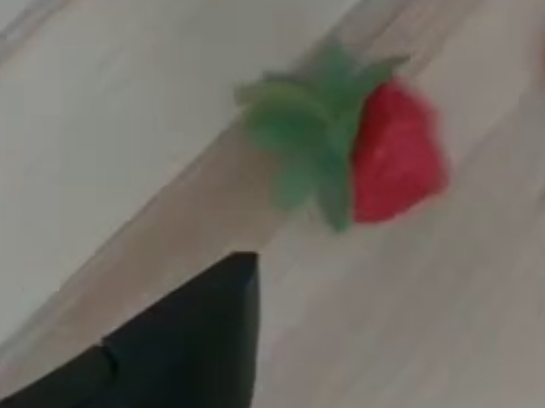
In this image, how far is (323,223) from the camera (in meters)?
0.173

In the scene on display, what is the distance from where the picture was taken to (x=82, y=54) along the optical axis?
0.510ft

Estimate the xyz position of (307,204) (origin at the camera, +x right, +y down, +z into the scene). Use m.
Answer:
(0.009, 0.000, 0.171)

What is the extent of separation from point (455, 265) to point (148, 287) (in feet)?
0.251

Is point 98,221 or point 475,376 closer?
point 98,221

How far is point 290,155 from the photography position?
15.2 cm

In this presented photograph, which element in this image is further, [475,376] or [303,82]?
[475,376]

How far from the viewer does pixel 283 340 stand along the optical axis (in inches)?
6.96

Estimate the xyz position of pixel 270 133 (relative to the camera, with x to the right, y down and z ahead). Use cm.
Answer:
(0.0, -1.6, 15.8)

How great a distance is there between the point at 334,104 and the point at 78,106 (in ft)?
0.180

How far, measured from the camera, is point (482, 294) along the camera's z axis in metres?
0.185

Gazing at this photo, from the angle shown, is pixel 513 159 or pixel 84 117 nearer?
pixel 84 117

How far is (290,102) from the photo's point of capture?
15.4cm

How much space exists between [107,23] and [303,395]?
3.93 inches

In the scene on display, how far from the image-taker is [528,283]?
0.187 meters

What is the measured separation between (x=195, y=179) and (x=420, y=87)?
0.058 meters

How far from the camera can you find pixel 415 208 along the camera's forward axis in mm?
177

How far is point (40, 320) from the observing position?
16.5 centimetres

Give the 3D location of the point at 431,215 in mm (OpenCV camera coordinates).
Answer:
(40, 3, 178)

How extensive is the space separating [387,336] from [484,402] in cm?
3.6

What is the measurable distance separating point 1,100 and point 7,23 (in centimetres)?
1.6
